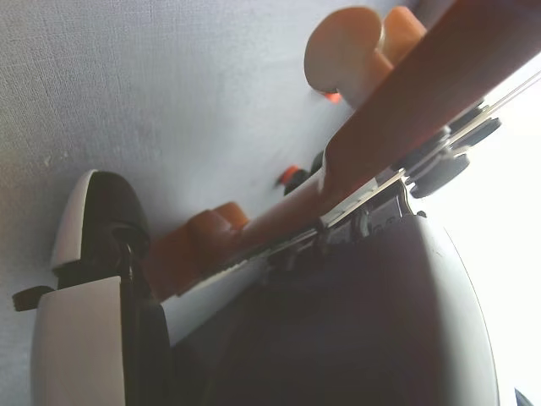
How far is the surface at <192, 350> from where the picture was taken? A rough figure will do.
Close to 66 centimeters.
